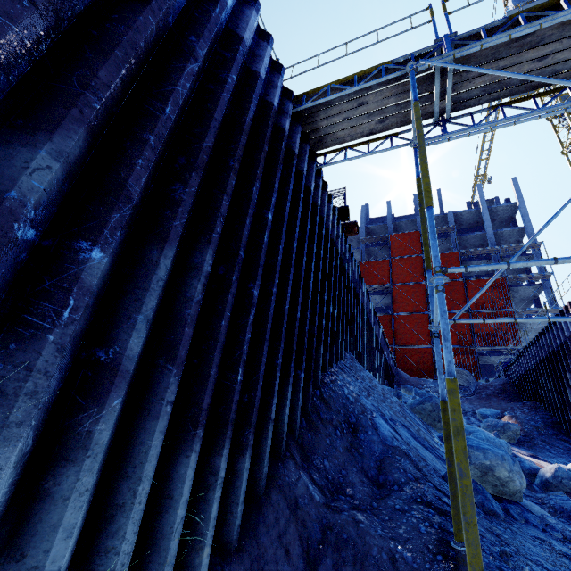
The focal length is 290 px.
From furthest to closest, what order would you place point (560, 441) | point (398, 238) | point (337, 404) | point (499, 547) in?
point (398, 238) → point (560, 441) → point (337, 404) → point (499, 547)

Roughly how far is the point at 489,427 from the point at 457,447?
540 inches

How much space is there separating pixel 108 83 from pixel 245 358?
288 cm

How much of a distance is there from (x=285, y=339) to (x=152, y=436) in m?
2.83

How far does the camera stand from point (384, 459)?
4844mm

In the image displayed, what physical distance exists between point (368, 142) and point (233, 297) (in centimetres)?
527

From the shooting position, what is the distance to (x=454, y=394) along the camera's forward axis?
242 cm

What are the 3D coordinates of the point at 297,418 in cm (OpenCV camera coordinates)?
(20, 224, 479)

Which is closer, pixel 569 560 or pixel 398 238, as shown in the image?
pixel 569 560

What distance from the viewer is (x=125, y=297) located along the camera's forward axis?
221cm

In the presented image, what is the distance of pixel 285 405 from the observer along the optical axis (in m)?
4.45

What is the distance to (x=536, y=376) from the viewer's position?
51.8 feet

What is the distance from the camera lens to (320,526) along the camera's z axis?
11.5ft

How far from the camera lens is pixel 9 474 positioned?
1475mm

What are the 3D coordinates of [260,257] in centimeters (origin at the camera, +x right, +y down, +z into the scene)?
(-35, -40, 405)

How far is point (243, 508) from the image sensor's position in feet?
10.6

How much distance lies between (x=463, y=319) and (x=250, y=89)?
15.0ft

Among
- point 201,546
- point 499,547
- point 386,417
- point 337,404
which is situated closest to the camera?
point 201,546

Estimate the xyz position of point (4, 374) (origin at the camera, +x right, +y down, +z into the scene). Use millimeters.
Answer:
(-1496, 472, 1518)

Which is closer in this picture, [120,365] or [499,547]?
[120,365]

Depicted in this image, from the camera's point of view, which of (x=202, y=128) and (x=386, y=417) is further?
(x=386, y=417)

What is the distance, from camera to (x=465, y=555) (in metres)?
3.00

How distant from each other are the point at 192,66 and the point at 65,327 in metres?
2.88
